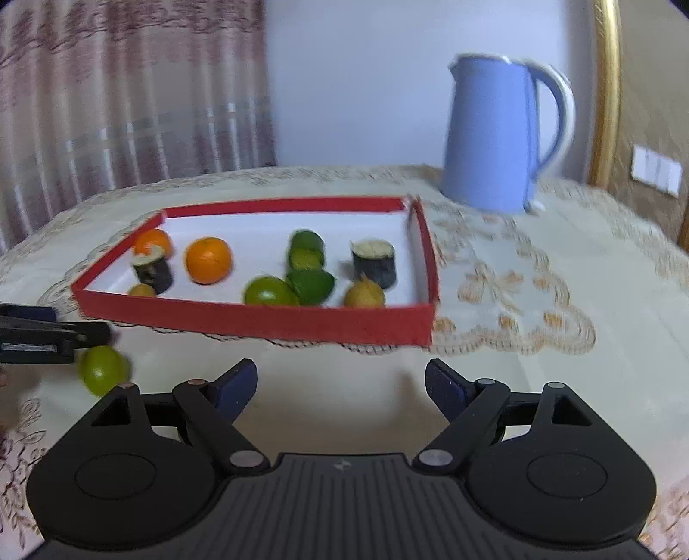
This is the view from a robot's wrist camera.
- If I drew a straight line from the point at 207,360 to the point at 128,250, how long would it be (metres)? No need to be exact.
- roughly 0.20 metres
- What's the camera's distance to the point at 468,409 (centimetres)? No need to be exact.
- 7 centimetres or so.
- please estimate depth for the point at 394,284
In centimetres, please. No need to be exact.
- That's 26 centimetres.
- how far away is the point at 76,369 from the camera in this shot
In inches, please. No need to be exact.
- Close to 7 inches.
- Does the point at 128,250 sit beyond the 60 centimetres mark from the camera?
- No
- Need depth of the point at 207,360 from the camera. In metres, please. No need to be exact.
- About 0.20 metres.
